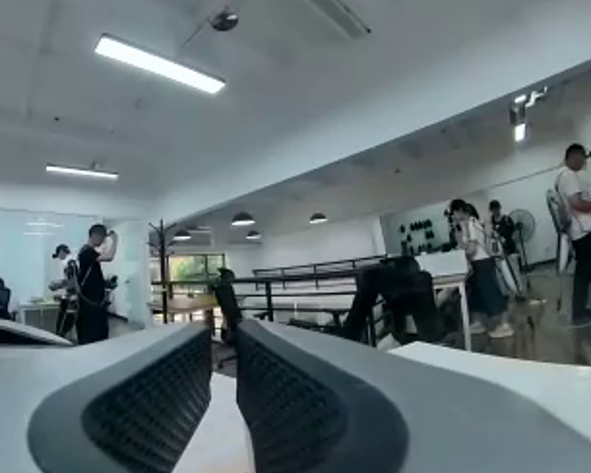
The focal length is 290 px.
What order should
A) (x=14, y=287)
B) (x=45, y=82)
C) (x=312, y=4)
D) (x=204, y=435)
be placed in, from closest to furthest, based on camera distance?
(x=204, y=435)
(x=312, y=4)
(x=45, y=82)
(x=14, y=287)

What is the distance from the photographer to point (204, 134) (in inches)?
175.69

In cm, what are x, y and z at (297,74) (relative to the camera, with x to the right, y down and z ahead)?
(8.6, -199.3, 331.5)

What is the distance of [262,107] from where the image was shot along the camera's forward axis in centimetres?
368.7

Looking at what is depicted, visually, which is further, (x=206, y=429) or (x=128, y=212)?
(x=128, y=212)

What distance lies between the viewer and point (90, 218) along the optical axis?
4.66m

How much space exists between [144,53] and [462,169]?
188.92 inches

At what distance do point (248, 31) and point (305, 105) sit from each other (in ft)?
3.56

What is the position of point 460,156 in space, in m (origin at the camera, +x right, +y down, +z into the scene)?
(2.745, -1.211, 4.559)

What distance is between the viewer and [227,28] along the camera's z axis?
5.619 ft

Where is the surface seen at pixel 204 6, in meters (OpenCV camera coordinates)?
(-0.797, -2.191, 2.170)

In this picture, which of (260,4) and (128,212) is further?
(128,212)

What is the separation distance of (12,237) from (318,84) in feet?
17.91

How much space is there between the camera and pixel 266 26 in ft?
8.50

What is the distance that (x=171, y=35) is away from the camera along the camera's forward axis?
244.6 cm

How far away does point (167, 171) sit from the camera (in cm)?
517.1

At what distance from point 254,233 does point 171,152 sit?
227.3 centimetres

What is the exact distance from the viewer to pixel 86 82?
9.217ft

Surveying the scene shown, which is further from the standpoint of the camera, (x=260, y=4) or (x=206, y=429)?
(x=260, y=4)

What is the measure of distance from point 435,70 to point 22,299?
655.1 cm

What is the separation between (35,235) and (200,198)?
10.192 ft

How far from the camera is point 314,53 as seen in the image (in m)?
3.14

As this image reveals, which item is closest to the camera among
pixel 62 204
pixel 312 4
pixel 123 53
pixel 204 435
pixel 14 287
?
pixel 204 435
